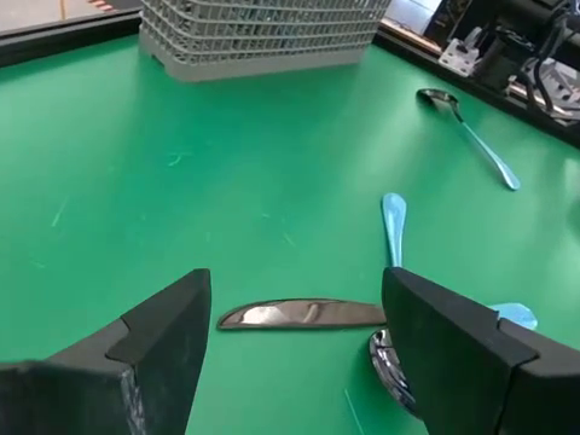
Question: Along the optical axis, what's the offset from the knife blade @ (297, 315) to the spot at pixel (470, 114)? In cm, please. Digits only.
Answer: 32.0

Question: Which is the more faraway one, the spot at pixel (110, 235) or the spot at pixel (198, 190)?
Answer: spot at pixel (198, 190)

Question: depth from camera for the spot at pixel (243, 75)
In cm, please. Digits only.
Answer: 41.5

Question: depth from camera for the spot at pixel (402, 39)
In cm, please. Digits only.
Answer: 66.0

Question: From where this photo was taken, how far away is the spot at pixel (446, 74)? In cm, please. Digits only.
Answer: 61.2

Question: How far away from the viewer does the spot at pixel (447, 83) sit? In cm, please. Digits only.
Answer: 60.8

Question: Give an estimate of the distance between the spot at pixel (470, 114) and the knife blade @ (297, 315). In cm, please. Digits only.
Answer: 44.5

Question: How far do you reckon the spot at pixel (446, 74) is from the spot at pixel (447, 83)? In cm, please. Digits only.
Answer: 1.7

